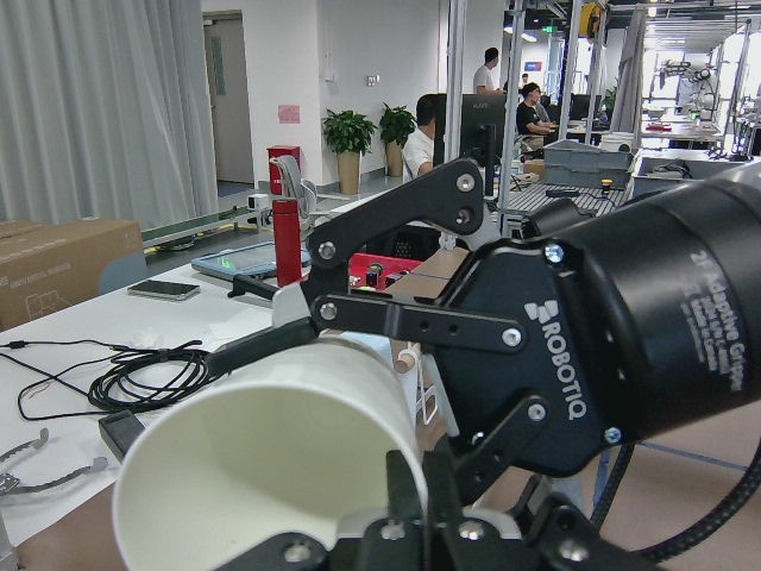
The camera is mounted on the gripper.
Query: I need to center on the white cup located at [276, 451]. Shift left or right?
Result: Left.
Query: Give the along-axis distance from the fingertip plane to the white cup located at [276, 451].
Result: 46 millimetres.
